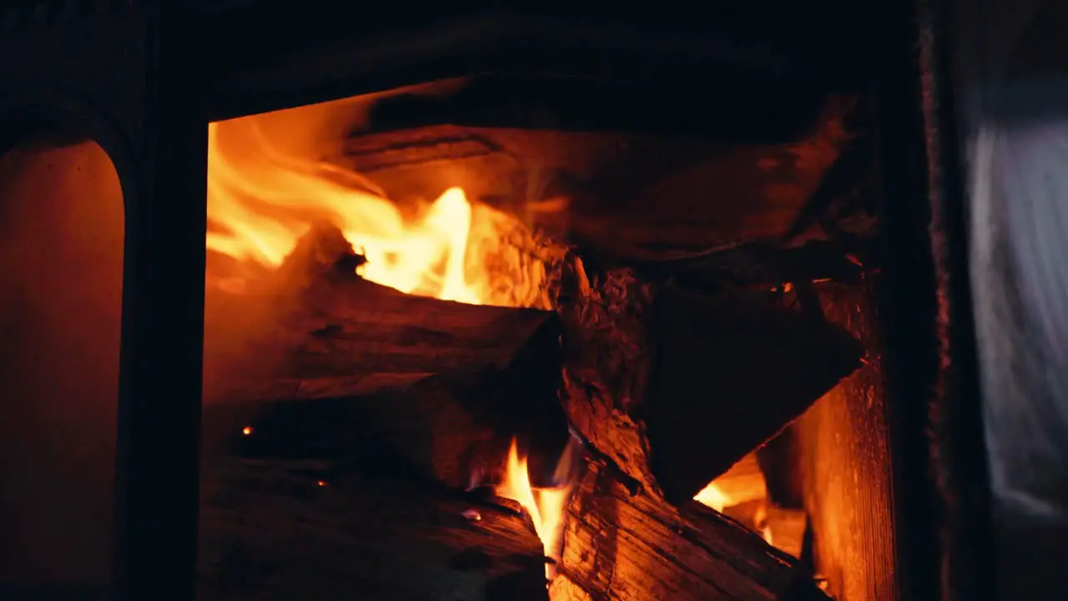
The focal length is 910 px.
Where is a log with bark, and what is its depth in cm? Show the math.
Position in the image: (378, 371)
Endpoints: (205, 342), (557, 403)
Size in the image = √((557 − 205)² + (403 − 342)²) = 357 px
Actual size ≈ 18.0 cm
Depth = focal length × actual size ÷ size in the image = 910 × 18.0 ÷ 357 = 45.9 cm
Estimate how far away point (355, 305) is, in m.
0.485
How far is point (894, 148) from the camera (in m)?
0.320
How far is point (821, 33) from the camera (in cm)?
32.6
